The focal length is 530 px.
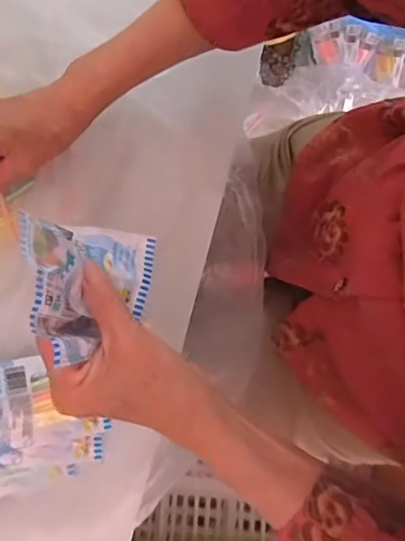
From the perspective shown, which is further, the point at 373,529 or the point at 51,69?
the point at 51,69

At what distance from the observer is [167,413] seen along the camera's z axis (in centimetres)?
33.4

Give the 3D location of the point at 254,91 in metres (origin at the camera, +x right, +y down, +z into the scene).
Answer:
(0.097, -0.338, 0.942)

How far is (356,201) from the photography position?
17.97 inches

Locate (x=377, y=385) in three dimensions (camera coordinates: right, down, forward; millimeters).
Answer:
(140, 86, 462)

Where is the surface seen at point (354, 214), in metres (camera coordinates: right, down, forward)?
(0.129, -0.052, 0.456)

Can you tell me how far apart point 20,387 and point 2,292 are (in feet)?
0.242

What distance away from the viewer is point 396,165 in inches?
16.51

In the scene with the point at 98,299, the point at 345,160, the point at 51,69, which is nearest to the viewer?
the point at 98,299

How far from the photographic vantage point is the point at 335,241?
46.9cm

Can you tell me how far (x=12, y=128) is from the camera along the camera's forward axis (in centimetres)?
36.9

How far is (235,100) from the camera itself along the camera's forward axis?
0.952m

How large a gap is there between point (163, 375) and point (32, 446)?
15.3cm

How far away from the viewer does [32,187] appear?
43.8cm

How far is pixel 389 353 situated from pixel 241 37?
0.262 m

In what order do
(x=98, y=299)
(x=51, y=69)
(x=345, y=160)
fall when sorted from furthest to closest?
(x=345, y=160) > (x=51, y=69) > (x=98, y=299)

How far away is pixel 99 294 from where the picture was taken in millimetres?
333

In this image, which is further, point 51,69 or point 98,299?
point 51,69

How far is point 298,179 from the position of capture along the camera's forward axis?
1.783ft

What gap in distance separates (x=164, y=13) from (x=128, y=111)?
97mm

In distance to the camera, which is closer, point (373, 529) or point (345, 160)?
point (373, 529)

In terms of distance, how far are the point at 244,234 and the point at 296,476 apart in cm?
19.0

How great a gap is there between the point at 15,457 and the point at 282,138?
39.0 cm
